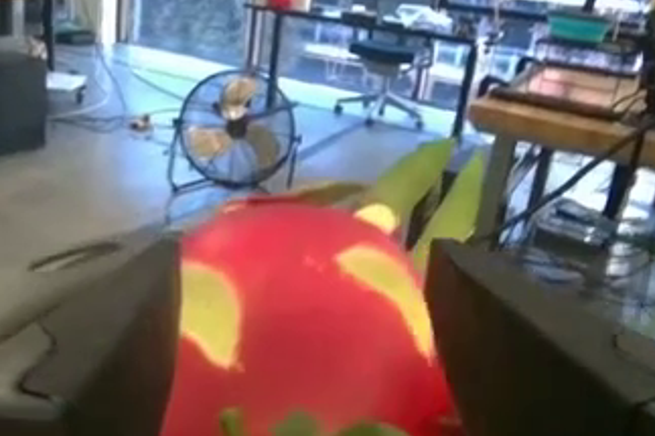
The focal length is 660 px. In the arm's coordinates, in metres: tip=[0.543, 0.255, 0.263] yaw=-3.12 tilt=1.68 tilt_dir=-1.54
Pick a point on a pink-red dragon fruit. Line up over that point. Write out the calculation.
Pink-red dragon fruit: pixel (303, 319)
Going straight down, the gripper lands at: (299, 411)
Offset right in the image ≈ 0.000 m
Offset up in the image ≈ 0.016 m
Image right, in the arm's axes = (cos(yaw), sin(yaw)) = (cos(-3.12), sin(-3.12)) = (-1.000, -0.022)
Image up, in the arm's axes = (-sin(yaw), cos(yaw)) = (0.022, -1.000)
Move = offset right × image right + offset up × image up = 0.000 × (-1.000, -0.022) + 0.016 × (0.022, -1.000) = (0.000, -0.016) m
Goal = tip + move = (0.543, 0.255) + (0.000, -0.016) = (0.543, 0.239) m
Distance to move = √(0.000² + (-0.016)²) = 0.016 m
Lined up before moving (within 0.02 m)? 0.016 < 0.02, so yes
